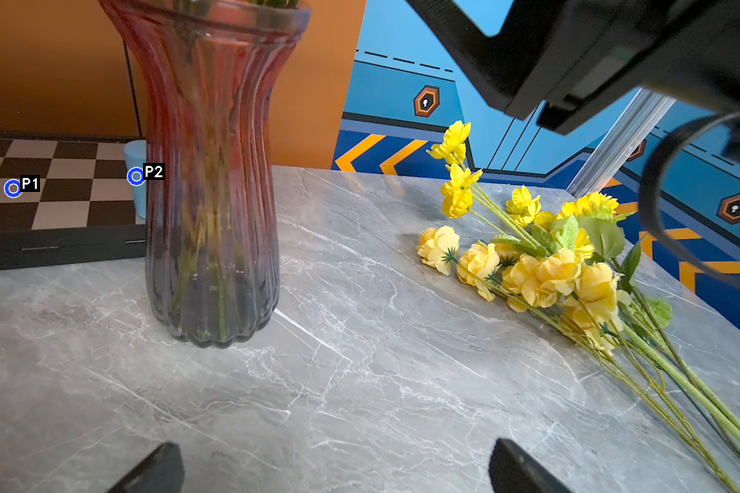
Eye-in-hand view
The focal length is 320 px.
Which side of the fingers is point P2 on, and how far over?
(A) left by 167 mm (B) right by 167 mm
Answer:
(A) left by 167 mm
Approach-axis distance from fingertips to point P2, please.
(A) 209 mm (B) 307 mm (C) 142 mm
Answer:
(A) 209 mm
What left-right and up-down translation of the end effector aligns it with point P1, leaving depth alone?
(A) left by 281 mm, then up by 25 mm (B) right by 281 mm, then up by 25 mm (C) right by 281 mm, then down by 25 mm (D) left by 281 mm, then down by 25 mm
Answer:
(A) left by 281 mm, then up by 25 mm
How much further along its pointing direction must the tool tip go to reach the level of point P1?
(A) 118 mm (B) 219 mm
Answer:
(B) 219 mm
